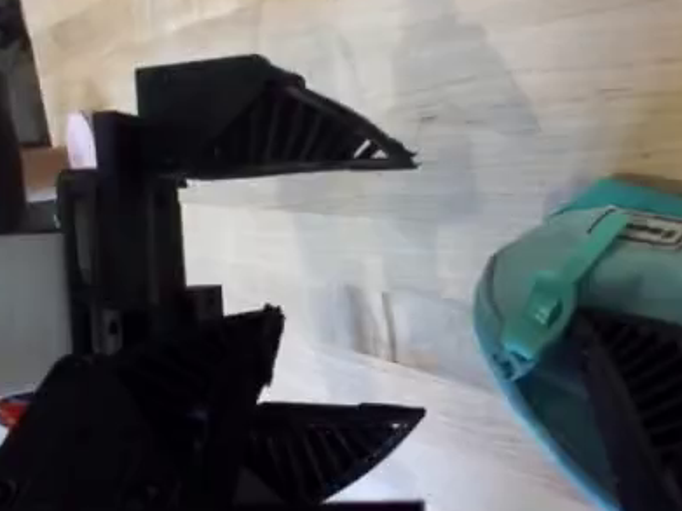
Q: So which is further, pixel (x=182, y=316) or pixel (x=79, y=140)?
A: Pixel (x=79, y=140).
Q: Estimate the camera's range to pixel (x=161, y=213). Measure in cm.
A: Roughly 26.0 centimeters.
Q: hey which is further back, pixel (x=400, y=410) or pixel (x=499, y=77)
A: Pixel (x=499, y=77).
